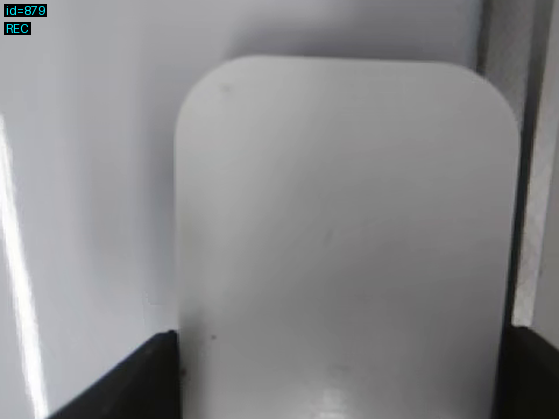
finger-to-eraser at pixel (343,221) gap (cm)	3.5
